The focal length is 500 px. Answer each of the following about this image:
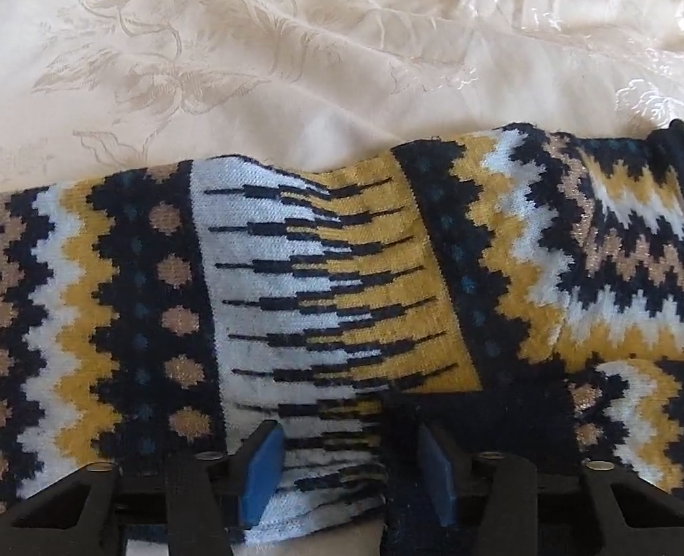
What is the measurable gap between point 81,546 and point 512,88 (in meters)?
0.242

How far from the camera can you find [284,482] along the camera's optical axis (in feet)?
0.445

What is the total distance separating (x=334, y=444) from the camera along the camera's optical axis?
14.3 cm

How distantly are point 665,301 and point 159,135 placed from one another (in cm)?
22.4

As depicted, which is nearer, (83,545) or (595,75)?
(83,545)

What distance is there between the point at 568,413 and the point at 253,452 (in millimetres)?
102

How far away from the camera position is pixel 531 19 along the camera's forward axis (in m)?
0.278

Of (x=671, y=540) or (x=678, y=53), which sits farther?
(x=678, y=53)

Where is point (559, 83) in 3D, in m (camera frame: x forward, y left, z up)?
(0.226, -0.110, 0.102)

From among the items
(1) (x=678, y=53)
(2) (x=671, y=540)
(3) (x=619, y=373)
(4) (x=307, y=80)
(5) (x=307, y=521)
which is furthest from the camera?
(1) (x=678, y=53)

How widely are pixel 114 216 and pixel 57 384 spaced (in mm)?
62

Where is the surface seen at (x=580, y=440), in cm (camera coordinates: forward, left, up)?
(14.1, -7.7, -5.1)

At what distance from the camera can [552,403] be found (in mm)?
148

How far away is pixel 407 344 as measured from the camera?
16.0cm

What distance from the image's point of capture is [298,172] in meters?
0.185

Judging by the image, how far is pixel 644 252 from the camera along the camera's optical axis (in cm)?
17.9

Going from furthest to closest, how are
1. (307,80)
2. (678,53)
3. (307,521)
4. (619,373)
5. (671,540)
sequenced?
(678,53)
(307,80)
(619,373)
(307,521)
(671,540)

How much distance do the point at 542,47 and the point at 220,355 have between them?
0.754 ft

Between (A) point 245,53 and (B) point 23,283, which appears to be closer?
(B) point 23,283

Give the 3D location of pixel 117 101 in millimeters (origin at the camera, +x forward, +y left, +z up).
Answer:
(218, 111, 89)

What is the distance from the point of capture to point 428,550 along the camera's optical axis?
4.88 inches

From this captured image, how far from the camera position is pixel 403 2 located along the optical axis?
0.932 ft

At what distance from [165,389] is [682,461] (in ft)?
0.594
